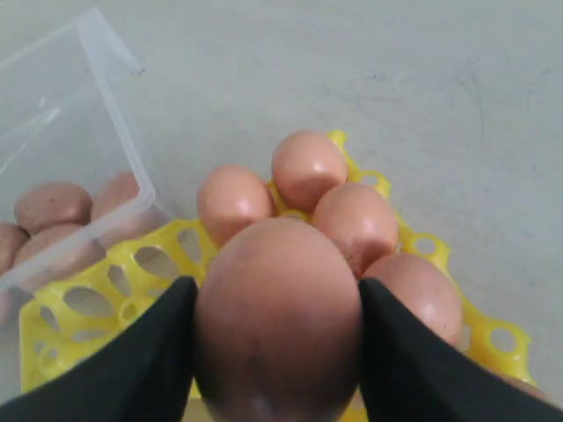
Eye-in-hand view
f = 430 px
Prompt: Relative to the yellow tray at pixel (x=106, y=303), how far back does the point at (x=299, y=55) sit?
A: 0.044 metres
B: 0.344 metres
C: 0.087 metres
D: 0.173 metres
Response: C

Prompt: What is the range offset of the point at (x=478, y=116) behind the brown egg at pixel (x=277, y=317)?
A: 0.203 metres
B: 0.109 metres
C: 0.376 metres
D: 0.059 metres
Response: A

Prompt: Tell me if the point at (x=112, y=69) is beyond 0.3 metres from the camera.
A: No
B: Yes
Response: B

Prompt: distance from camera to the point at (x=503, y=344)?
A: 0.267 metres
B: 0.085 metres
C: 0.125 metres
D: 0.183 metres
Response: D

Prompt: Find the depth of the point at (x=185, y=288).
A: 0.051 metres
B: 0.107 metres
Response: B

Prompt: How far into the scene is the point at (x=459, y=344), counting from the camera?
A: 0.176 metres
B: 0.443 metres
C: 0.279 metres
Response: A

